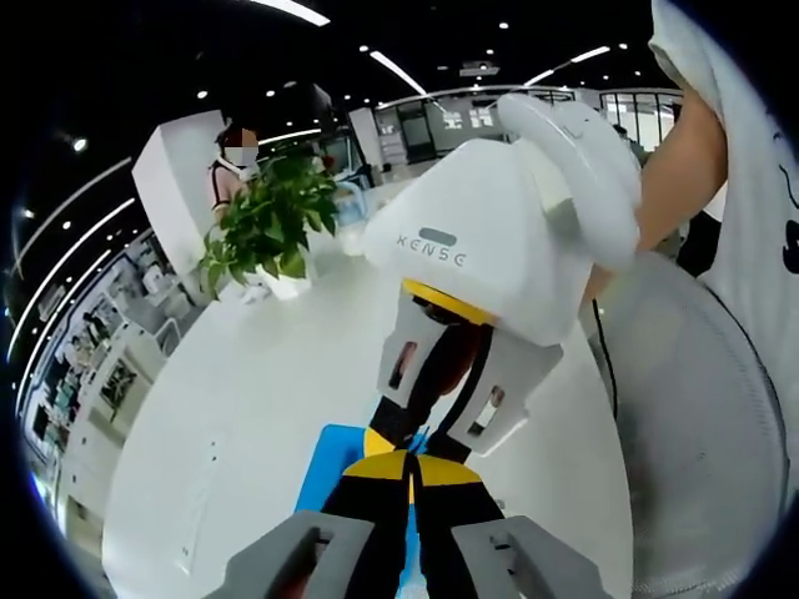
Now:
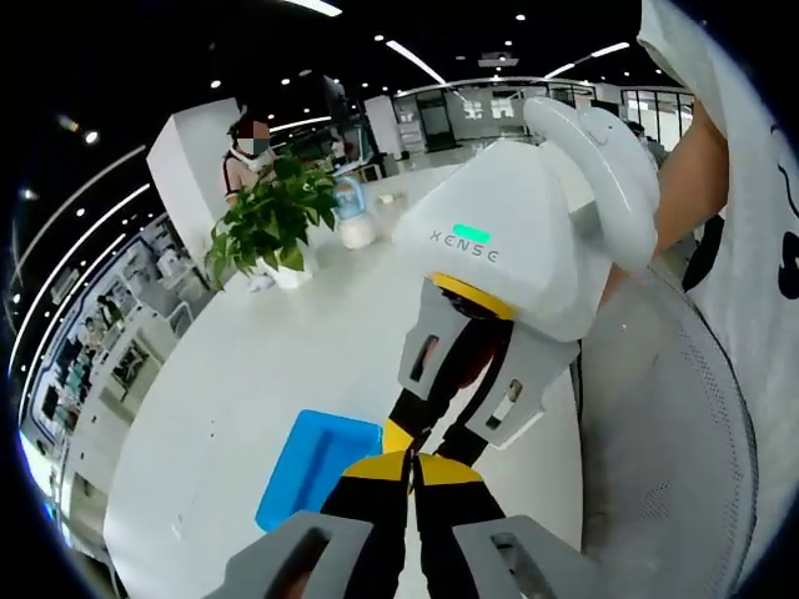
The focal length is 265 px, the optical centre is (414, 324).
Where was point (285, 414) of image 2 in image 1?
[300, 431]
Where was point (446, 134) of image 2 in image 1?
[427, 145]
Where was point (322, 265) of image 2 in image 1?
[321, 273]
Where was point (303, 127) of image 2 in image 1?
[286, 141]
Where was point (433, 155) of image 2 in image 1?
[414, 166]
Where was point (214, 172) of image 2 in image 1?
[199, 186]
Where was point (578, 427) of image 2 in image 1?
[613, 409]
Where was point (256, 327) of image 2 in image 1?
[255, 339]
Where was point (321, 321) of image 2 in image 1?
[328, 329]
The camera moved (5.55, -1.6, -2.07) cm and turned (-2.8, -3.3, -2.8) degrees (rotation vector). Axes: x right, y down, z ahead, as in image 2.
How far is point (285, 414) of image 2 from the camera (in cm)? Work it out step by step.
Match in image 1: (300, 431)
Lens distortion: too large to triangulate
Estimated depth ~ 37.4 cm
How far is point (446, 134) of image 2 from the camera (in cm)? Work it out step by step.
Match in image 1: (427, 145)
Lens distortion: too large to triangulate
Estimated depth ~ 422.6 cm
